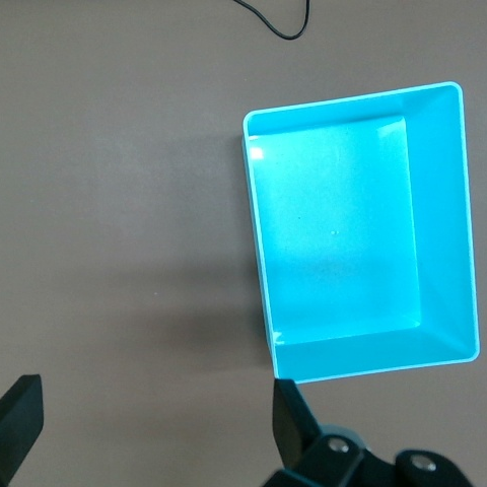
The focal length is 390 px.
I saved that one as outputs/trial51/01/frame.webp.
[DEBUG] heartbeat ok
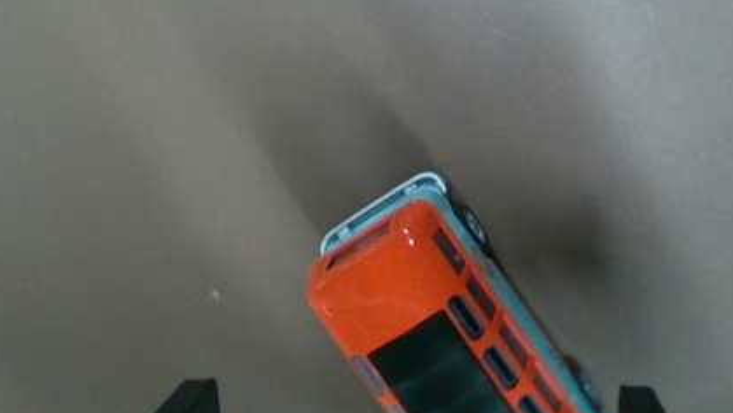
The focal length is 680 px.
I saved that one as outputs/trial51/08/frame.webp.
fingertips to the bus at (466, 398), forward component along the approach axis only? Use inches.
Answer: 1.1 inches
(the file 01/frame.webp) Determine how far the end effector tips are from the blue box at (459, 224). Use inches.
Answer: 17.6 inches
